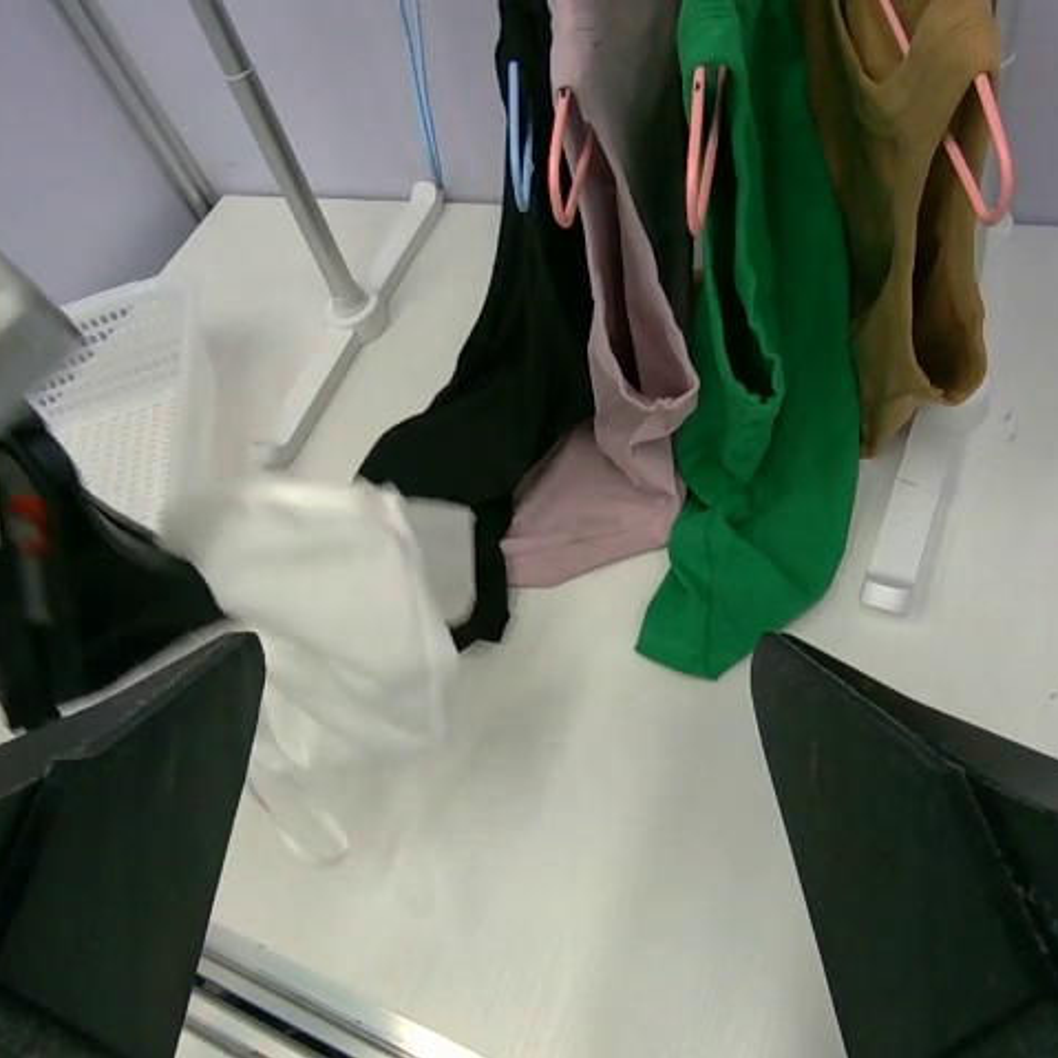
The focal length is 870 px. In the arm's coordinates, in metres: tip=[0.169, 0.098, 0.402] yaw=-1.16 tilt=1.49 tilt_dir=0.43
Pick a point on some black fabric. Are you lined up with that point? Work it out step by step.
Black fabric: pixel (542, 266)
Going straight down, the gripper lands at: (708, 988)
Error right in the picture: about -0.031 m
Error up in the picture: about 0.348 m
Picture right, in the arm's axes = (cos(yaw), sin(yaw)) = (cos(-1.16), sin(-1.16)) = (0.399, -0.917)
Picture up, in the arm's axes = (-sin(yaw), cos(yaw)) = (0.917, 0.399)
Move = error right * picture right + error up * picture up = -0.031 * (0.399, -0.917) + 0.348 * (0.917, 0.399) = (0.307, 0.167) m
Goal = tip + move = (0.169, 0.098) + (0.307, 0.167) = (0.476, 0.265) m
Distance to move = sqrt(0.307^2 + 0.167^2) = 0.349 m
Lined up (within 0.02 m)? 0.349 >= 0.02, so no
